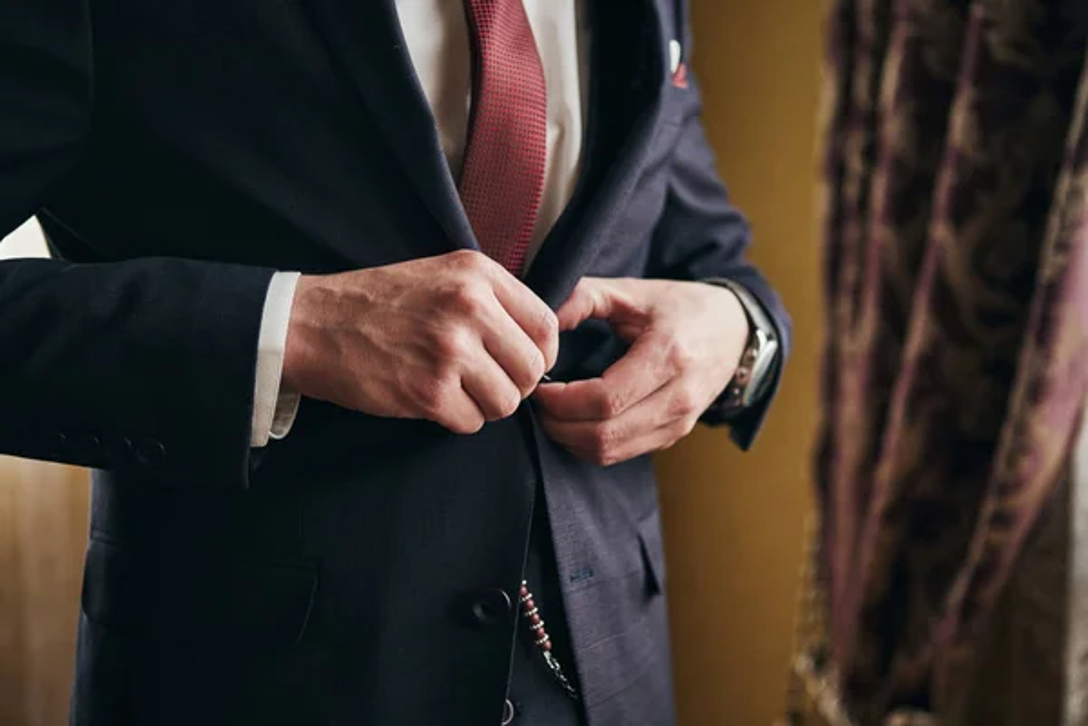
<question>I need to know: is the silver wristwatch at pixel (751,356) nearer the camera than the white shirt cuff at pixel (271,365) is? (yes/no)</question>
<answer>no</answer>
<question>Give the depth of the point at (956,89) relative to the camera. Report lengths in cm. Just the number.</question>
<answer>113.2</answer>
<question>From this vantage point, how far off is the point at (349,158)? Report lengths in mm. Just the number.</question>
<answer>754</answer>
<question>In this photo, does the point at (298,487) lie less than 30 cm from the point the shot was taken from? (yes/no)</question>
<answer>no</answer>
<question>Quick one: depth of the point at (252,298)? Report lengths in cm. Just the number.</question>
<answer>71.0</answer>
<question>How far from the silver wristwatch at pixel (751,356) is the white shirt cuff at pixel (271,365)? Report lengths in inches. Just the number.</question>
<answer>12.6</answer>
